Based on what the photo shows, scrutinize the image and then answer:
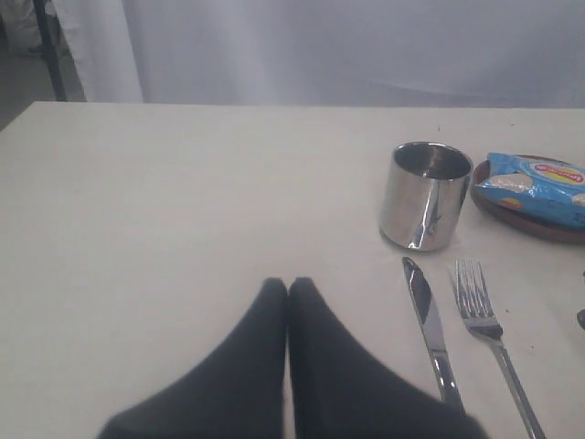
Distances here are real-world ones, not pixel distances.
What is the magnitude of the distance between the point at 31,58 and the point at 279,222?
8.563ft

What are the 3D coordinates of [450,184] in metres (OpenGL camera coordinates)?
(0.129, 0.012, -0.366)

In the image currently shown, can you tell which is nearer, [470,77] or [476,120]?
[476,120]

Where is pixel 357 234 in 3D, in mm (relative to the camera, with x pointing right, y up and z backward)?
(65, -34, -433)

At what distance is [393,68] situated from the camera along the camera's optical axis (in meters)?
0.827

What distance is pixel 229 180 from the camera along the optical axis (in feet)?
1.682

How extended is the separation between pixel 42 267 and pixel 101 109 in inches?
13.54

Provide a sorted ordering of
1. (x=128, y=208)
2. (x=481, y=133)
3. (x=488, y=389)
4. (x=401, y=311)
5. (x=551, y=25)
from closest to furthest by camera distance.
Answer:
(x=488, y=389) → (x=401, y=311) → (x=128, y=208) → (x=481, y=133) → (x=551, y=25)

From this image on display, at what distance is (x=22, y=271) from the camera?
1.274 feet

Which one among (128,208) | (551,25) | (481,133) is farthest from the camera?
(551,25)

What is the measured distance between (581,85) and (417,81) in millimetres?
303

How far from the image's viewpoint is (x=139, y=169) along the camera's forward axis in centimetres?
53.1

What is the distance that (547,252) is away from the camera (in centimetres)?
41.8

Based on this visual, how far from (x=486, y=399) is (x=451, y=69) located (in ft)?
2.188

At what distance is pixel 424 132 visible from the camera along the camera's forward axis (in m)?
0.638

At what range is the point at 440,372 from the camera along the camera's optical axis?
1.010 ft

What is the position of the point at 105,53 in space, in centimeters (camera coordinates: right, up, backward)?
(-31.3, 24.6, -76.7)

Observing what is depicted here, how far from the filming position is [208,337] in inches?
13.10

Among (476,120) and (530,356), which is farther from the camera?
(476,120)

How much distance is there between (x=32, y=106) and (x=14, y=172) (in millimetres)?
203

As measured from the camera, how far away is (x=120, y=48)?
2.514 ft

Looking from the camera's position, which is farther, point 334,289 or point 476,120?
point 476,120

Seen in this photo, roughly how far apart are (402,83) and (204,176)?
0.487m
